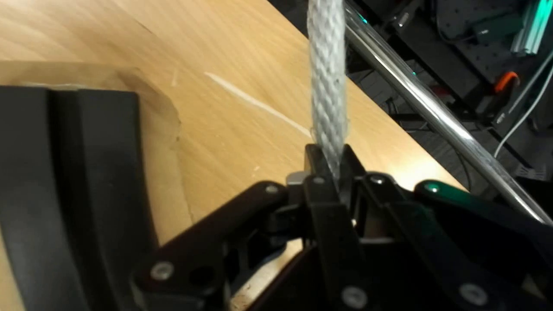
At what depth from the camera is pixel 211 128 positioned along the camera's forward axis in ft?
0.883

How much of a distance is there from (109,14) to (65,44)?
0.129 feet

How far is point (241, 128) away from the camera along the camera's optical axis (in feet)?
0.906

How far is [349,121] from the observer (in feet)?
1.020

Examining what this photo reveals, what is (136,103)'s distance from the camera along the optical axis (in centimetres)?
19.3

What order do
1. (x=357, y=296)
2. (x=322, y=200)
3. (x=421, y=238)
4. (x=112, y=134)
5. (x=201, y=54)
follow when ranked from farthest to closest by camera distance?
(x=201, y=54)
(x=112, y=134)
(x=322, y=200)
(x=421, y=238)
(x=357, y=296)

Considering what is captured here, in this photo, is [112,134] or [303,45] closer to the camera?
[112,134]

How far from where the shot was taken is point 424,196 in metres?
0.117

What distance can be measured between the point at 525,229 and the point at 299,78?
21.9cm

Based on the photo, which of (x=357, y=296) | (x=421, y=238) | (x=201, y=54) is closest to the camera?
(x=357, y=296)

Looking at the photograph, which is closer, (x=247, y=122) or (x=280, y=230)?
(x=280, y=230)

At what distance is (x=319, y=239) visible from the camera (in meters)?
0.086

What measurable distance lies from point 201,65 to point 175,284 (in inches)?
8.54

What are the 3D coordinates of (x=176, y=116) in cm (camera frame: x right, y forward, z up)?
(-6.6, 20.8, 2.6)

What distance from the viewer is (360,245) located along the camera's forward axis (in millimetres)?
84

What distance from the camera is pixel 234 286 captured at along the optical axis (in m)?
0.087

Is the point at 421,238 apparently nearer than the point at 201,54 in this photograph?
Yes

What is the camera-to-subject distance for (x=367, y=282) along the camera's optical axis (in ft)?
0.230

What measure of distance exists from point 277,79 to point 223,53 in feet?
0.169

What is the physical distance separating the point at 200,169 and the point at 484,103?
456 mm

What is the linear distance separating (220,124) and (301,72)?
8.8 cm

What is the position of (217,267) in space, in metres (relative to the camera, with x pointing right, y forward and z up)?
(-0.016, 0.084, -0.029)

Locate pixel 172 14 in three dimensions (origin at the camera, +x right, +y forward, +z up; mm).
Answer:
(-84, 253, 113)
